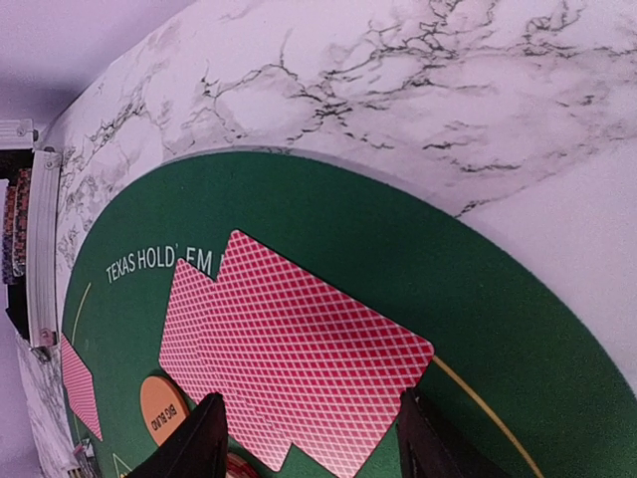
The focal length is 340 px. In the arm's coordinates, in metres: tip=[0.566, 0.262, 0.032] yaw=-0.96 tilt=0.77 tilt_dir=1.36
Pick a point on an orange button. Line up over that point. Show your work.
Orange button: pixel (164, 408)
Where the gripper would land: (340, 393)
Error right in the picture ≈ -0.104 m
Error up in the picture ≈ -0.035 m
Picture right, in the arm's axes = (cos(yaw), sin(yaw)) = (cos(-0.96), sin(-0.96)) = (0.574, -0.819)
Picture up, in the arm's axes = (-sin(yaw), cos(yaw)) = (0.819, 0.574)
Move = error right · picture right + error up · picture up = -0.104 · (0.574, -0.819) + (-0.035) · (0.819, 0.574) = (-0.088, 0.065) m
New position = tip + move = (0.566, 0.262) + (-0.088, 0.065) = (0.478, 0.327) m
Distance to move = √((-0.088)² + 0.065²) = 0.109 m
Lined up already (within 0.02 m)? 0.109 ≥ 0.02, so no
